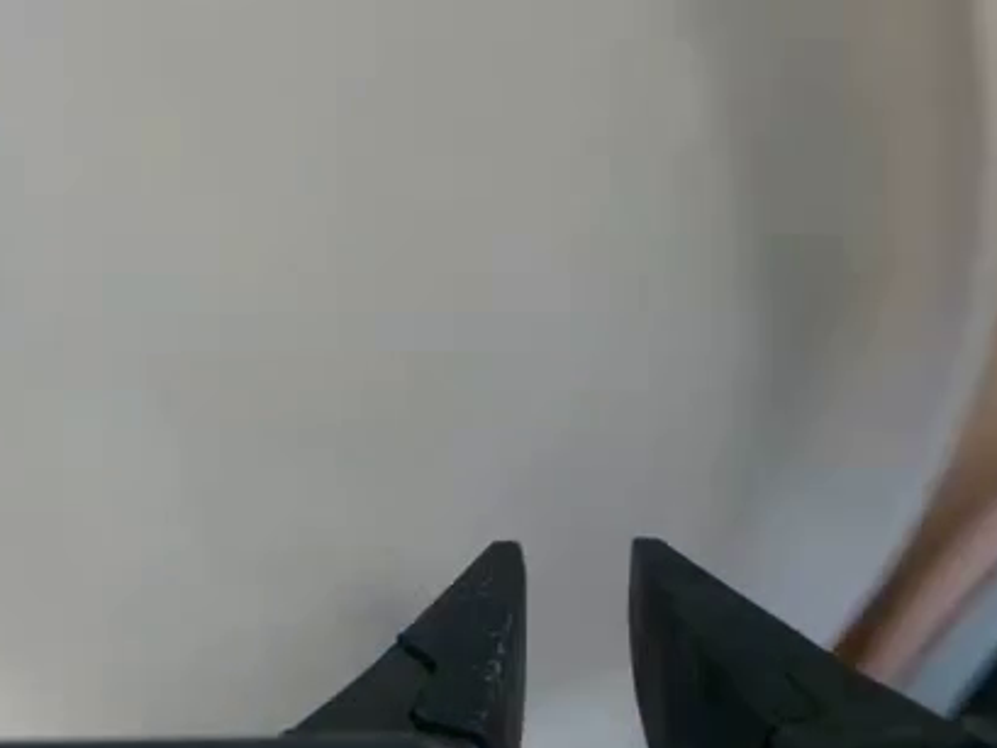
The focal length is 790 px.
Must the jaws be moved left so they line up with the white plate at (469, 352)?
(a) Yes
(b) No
(a)
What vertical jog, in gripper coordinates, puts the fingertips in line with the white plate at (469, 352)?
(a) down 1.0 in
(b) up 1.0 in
(b)
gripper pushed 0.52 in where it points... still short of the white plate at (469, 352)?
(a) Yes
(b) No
(a)
